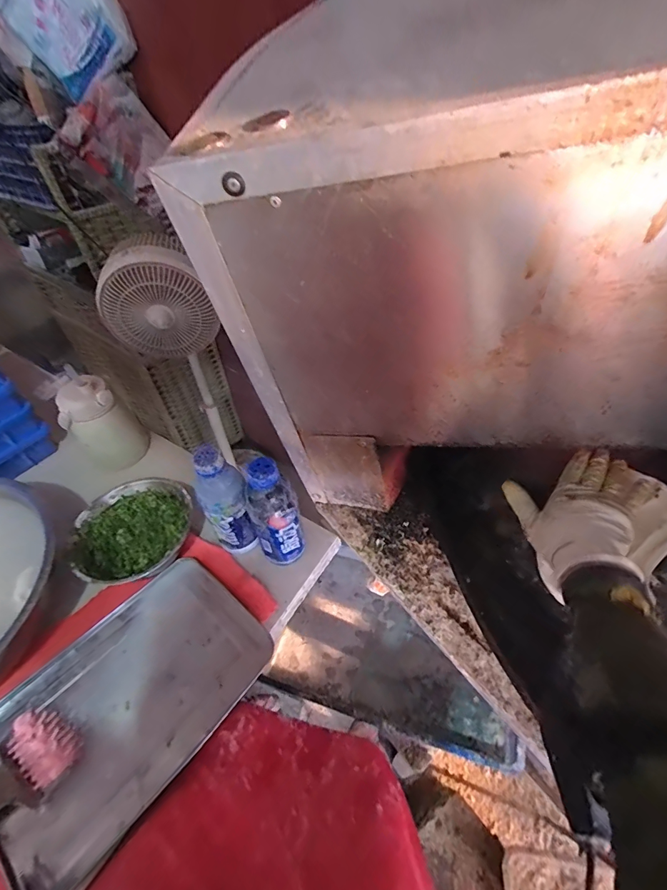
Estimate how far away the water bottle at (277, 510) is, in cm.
58.7
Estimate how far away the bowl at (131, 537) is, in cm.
67.1
